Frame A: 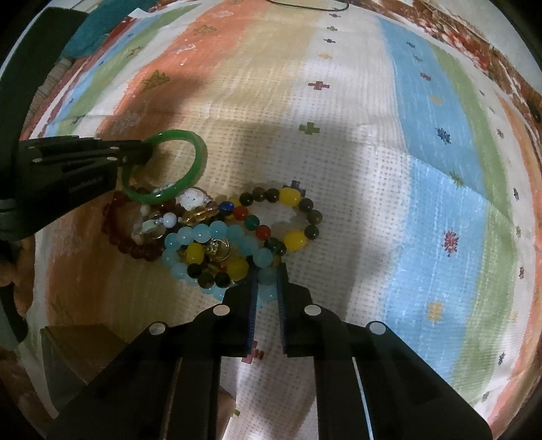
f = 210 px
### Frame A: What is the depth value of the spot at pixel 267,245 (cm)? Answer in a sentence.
From where the picture was taken, the spot at pixel 267,245 is about 12.6 cm away.

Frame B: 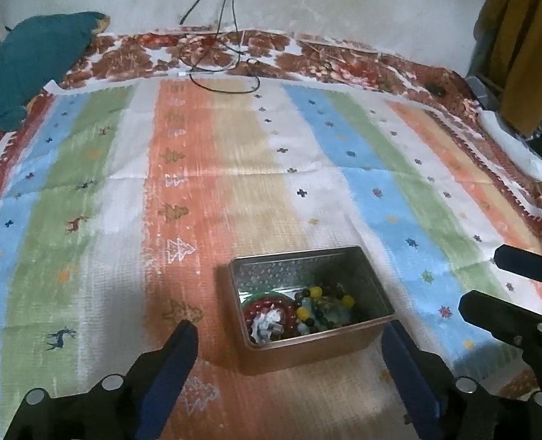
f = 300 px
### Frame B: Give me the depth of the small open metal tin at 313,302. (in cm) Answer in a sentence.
The range from the camera to the small open metal tin at 313,302 is 31.0 cm.

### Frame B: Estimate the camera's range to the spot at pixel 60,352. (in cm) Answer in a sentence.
The image puts the spot at pixel 60,352 at a depth of 21.7 cm.

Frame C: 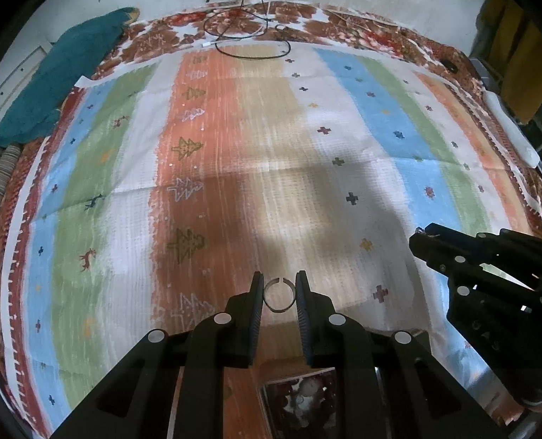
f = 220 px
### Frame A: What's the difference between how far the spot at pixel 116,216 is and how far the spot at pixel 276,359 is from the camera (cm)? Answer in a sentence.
The extra depth of the spot at pixel 116,216 over the spot at pixel 276,359 is 2.6 cm.

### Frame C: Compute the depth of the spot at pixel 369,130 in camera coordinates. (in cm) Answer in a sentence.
The camera depth at the spot at pixel 369,130 is 29.6 cm.

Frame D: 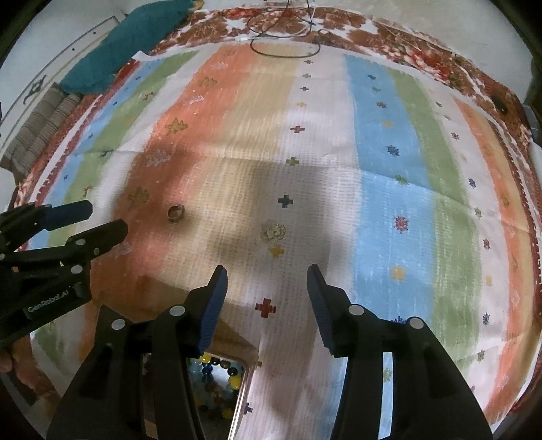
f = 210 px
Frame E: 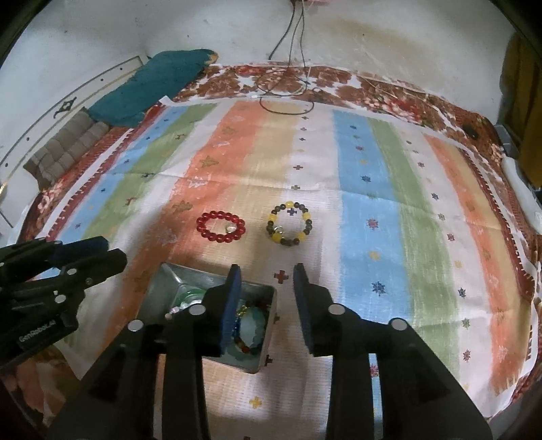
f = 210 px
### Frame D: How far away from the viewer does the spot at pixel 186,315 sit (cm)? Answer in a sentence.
The z-distance from the camera to the spot at pixel 186,315 is 7.3 cm.

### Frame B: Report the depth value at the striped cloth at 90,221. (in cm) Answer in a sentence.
The camera sees the striped cloth at 90,221 at a depth of 34.1 cm.

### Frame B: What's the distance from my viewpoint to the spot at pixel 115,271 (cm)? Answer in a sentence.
Seen from the camera, the spot at pixel 115,271 lies at a depth of 29.7 cm.

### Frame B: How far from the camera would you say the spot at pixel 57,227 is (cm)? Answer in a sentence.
The camera depth at the spot at pixel 57,227 is 32.4 cm.

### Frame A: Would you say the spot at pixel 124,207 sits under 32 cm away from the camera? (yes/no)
Yes

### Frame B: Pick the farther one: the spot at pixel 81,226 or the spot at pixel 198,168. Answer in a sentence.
Of the spot at pixel 81,226 and the spot at pixel 198,168, the camera is farther from the spot at pixel 198,168.

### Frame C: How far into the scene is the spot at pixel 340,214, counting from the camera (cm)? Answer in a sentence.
Seen from the camera, the spot at pixel 340,214 lies at a depth of 23.5 cm.

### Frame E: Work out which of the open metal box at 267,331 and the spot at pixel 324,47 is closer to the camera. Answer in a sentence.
Of the two, the open metal box at 267,331 and the spot at pixel 324,47, the one nearest the camera is the open metal box at 267,331.

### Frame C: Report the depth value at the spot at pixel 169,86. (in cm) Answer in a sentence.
Looking through the camera, the spot at pixel 169,86 is about 31.9 cm away.

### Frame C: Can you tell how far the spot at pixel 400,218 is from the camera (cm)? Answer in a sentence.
Relative to the camera, the spot at pixel 400,218 sits at a depth of 23.5 cm.

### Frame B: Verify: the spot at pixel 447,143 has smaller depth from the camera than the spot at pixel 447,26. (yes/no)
Yes

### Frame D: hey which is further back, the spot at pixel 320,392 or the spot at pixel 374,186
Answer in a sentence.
When the spot at pixel 320,392 and the spot at pixel 374,186 are compared by camera distance, the farther is the spot at pixel 374,186.

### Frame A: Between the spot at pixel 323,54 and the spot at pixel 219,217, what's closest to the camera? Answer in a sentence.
Between the spot at pixel 323,54 and the spot at pixel 219,217, the one closer to the camera is the spot at pixel 219,217.

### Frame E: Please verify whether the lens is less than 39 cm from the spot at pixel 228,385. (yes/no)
Yes

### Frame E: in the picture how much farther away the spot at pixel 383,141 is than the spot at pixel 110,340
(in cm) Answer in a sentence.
Relative to the spot at pixel 110,340, the spot at pixel 383,141 is further back by 29.2 cm.

